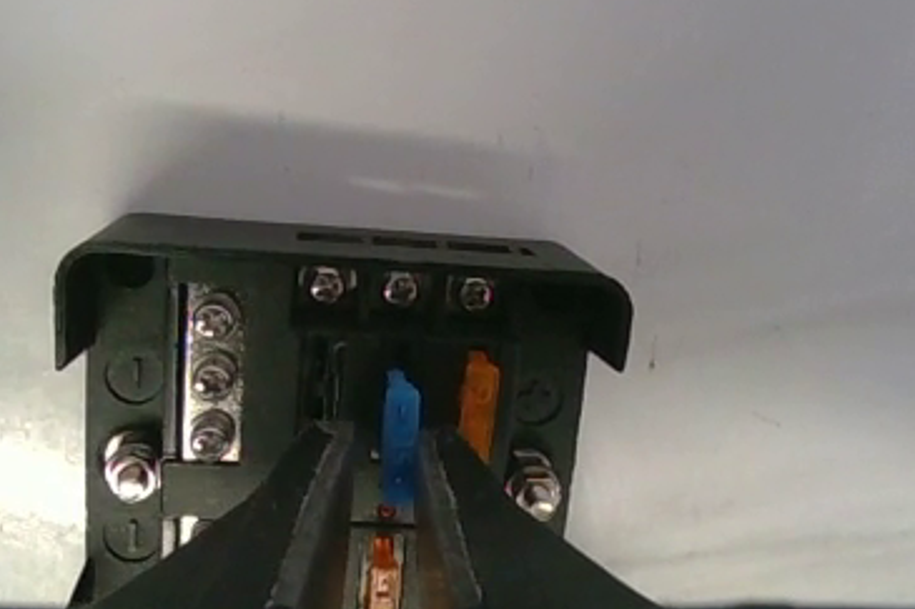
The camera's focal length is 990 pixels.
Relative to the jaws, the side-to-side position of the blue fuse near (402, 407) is 0.2 inches to the right.
